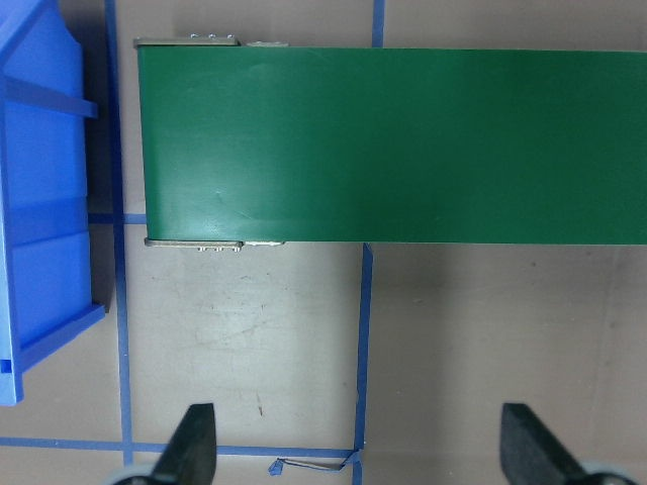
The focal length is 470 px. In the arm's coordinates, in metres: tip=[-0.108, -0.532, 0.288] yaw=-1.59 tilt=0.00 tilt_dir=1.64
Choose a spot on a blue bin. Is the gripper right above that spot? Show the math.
Blue bin: pixel (48, 308)
Spot straight below the gripper: (341, 268)
Offset right in the picture ~ -0.243 m
Offset up in the picture ~ -0.017 m
Picture right, in the arm's axes = (cos(yaw), sin(yaw)) = (cos(-1.59), sin(-1.59)) = (-0.019, -1.000)
Picture up, in the arm's axes = (-sin(yaw), cos(yaw)) = (1.000, -0.019)
Move = offset right * picture right + offset up * picture up = -0.243 * (-0.019, -1.000) + (-0.017) * (1.000, -0.019) = (-0.012, 0.243) m
Goal = tip + move = (-0.108, -0.532) + (-0.012, 0.243) = (-0.120, -0.289) m
Length of the move = sqrt((-0.012)**2 + 0.243**2) = 0.243 m
Lined up (within 0.02 m)? 0.243 >= 0.02, so no
